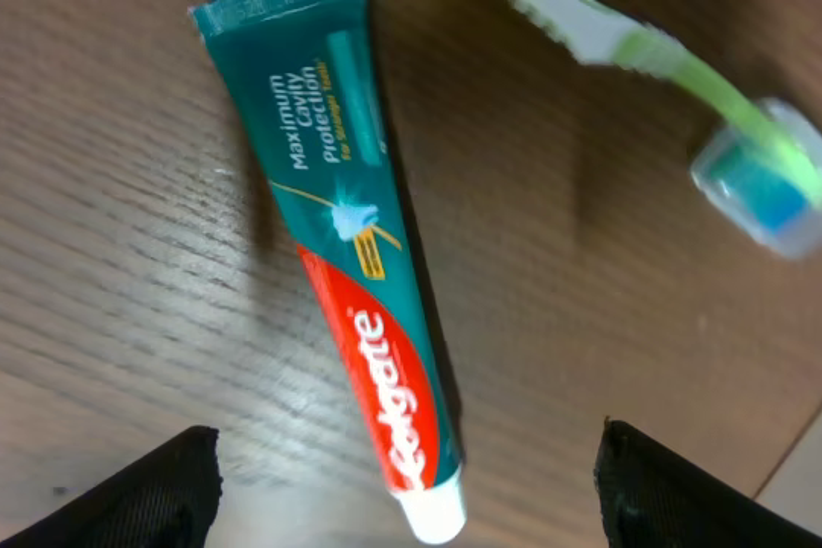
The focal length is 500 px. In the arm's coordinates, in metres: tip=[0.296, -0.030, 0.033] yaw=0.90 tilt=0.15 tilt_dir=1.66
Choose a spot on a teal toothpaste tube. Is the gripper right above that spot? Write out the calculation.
Teal toothpaste tube: pixel (288, 44)
Going straight down, the gripper lands at: (382, 377)
Gap right in the image ≈ -0.019 m
Gap up in the image ≈ 0.073 m
Image right, in the arm's axes = (cos(yaw), sin(yaw)) = (cos(0.90), sin(0.90)) = (0.622, 0.783)
Image up, in the arm's axes = (-sin(yaw), cos(yaw)) = (-0.783, 0.622)
Move = gap right × image right + gap up × image up = -0.019 × (0.622, 0.783) + 0.073 × (-0.783, 0.622) = (-0.069, 0.031) m
Target = tip + move = (0.296, -0.030) + (-0.069, 0.031) = (0.227, 0.001) m
Length of the move = √((-0.069)² + 0.031²) = 0.076 m
Lined up (within 0.02 m)? 0.076 ≥ 0.02, so no
